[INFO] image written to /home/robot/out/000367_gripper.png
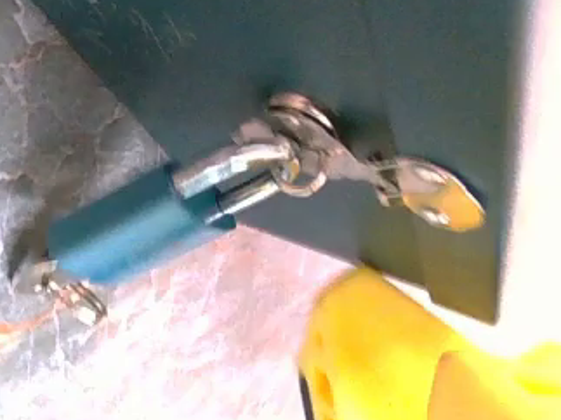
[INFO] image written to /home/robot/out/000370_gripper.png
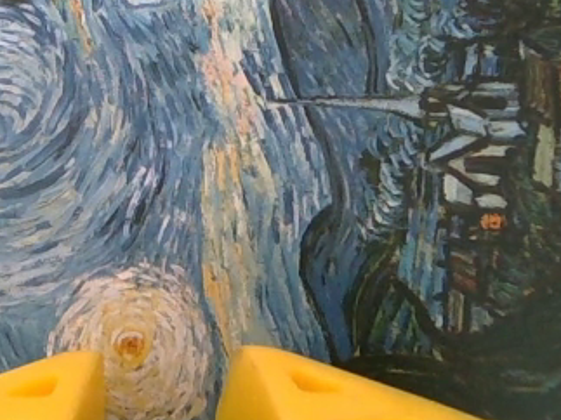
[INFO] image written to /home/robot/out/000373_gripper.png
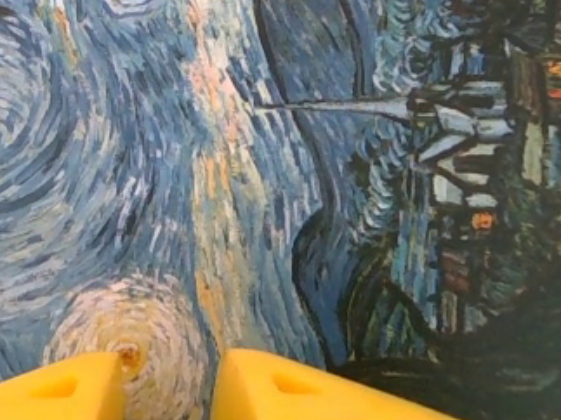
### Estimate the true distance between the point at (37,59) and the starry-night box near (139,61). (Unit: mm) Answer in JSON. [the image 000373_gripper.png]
{"estimate_mm": 17}

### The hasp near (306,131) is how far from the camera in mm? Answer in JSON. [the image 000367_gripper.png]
{"estimate_mm": 98}

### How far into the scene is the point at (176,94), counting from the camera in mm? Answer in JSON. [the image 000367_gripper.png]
{"estimate_mm": 115}

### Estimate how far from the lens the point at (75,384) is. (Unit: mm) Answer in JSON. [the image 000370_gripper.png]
{"estimate_mm": 78}

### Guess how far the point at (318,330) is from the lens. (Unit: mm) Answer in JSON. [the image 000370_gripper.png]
{"estimate_mm": 87}

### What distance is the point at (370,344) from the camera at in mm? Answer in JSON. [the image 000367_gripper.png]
{"estimate_mm": 173}

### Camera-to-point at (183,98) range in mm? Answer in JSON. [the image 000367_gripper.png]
{"estimate_mm": 116}

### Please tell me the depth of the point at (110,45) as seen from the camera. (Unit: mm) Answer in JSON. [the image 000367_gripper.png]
{"estimate_mm": 108}

